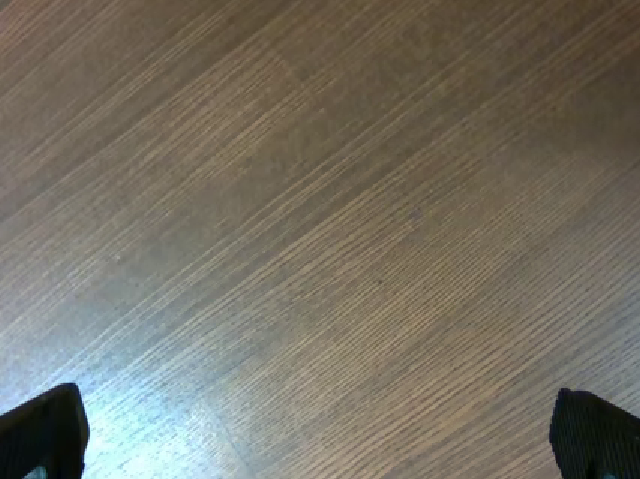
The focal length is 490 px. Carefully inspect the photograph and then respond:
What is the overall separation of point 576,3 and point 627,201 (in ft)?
0.37

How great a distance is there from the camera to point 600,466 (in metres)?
0.08

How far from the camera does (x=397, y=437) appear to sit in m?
0.28

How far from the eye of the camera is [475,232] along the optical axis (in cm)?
27.3

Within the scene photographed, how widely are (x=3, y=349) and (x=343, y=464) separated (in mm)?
234

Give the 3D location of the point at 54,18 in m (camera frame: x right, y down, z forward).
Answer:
(-0.175, -0.146, 0.320)

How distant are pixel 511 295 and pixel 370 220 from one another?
89 mm

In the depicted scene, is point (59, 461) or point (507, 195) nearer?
point (59, 461)

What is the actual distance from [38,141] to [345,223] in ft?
0.69

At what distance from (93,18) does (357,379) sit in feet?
0.93

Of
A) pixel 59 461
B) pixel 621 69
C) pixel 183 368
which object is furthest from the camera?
pixel 183 368

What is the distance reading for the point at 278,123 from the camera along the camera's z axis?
0.962ft

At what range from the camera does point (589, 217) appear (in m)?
0.26

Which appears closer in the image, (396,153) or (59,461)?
(59,461)

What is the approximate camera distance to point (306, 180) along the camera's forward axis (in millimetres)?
290

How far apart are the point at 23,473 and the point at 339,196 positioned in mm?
226

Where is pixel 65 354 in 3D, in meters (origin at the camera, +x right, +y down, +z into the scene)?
(-0.164, 0.074, 0.317)

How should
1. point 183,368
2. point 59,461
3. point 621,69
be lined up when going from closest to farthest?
point 59,461 < point 621,69 < point 183,368

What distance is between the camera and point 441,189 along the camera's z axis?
0.28 meters

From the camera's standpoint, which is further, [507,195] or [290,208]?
[290,208]

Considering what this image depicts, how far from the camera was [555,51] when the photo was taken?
0.873ft

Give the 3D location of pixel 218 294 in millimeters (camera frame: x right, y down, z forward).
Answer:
(-62, 33, 299)

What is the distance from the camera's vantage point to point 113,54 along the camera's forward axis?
0.31m
